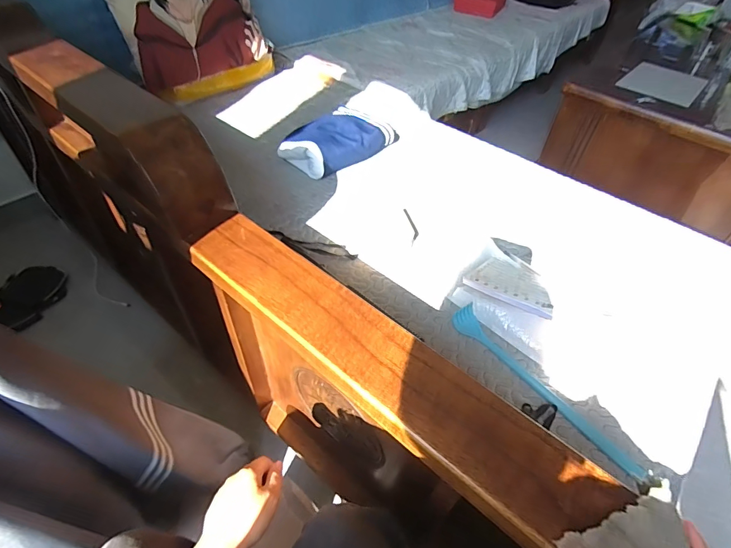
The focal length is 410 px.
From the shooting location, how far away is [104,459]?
0.537 metres

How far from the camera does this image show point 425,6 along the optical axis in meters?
1.810

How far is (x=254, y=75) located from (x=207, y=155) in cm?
78.2

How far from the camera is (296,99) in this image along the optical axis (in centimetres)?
119.1

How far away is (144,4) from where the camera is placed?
965 millimetres

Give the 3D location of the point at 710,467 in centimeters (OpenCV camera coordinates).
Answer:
(78.8, 44.3, 94.8)

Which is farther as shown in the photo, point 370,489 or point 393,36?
point 393,36

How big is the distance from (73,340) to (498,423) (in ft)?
3.956

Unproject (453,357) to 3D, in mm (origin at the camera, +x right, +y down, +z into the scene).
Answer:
(138, 132, 647)

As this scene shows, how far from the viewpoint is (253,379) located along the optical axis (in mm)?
780

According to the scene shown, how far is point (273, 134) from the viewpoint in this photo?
1.083m

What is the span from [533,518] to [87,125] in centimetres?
73.7

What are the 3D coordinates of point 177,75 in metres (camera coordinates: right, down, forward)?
(-0.476, -0.503, 1.047)

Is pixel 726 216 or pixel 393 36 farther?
pixel 393 36

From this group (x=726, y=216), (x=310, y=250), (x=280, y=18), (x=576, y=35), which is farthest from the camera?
(x=576, y=35)

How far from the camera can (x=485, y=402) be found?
432 mm

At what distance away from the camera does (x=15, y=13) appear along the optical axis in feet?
2.337

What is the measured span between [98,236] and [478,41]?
4.862 ft

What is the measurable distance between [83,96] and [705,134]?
136.8cm

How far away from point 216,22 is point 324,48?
1.626 ft

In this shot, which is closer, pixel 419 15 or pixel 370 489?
pixel 370 489

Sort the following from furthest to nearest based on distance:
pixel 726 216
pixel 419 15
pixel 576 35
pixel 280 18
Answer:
pixel 576 35
pixel 419 15
pixel 280 18
pixel 726 216

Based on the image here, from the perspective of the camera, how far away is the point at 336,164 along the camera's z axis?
0.948 m
